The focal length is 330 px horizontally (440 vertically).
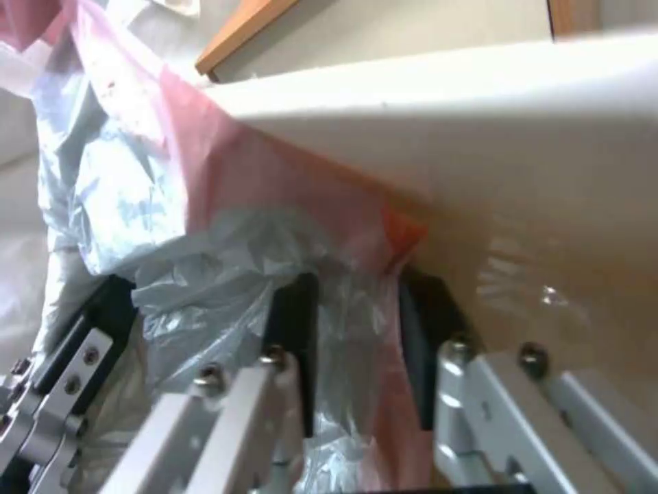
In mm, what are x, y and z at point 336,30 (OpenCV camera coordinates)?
(7, -161, 328)

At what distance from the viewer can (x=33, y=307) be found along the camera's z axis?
12.45 inches

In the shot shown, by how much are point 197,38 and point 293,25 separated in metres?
0.251

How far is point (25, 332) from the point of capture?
0.311 m

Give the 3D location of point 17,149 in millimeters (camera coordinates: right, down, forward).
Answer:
(-269, -64, 286)

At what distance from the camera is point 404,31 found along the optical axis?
0.304m

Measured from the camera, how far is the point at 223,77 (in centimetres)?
43.1

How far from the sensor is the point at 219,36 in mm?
398

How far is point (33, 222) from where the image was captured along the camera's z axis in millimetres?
319

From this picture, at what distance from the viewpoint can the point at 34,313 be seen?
31.7 cm

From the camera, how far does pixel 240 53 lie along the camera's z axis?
39.3 cm

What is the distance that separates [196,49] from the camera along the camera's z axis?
51.2 cm

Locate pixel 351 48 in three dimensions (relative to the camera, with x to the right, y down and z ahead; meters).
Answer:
(0.022, -0.151, 0.335)
